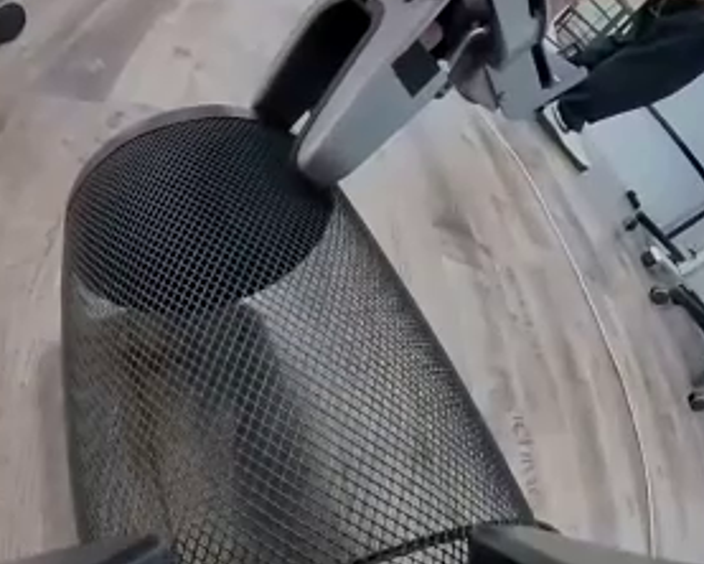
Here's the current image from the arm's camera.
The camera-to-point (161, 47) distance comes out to 54.9 cm.
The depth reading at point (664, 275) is 141.1 cm.
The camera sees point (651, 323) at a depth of 105.9 cm.
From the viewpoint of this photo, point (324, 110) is 16.9 cm away.
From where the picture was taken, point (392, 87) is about 16.5 cm away.
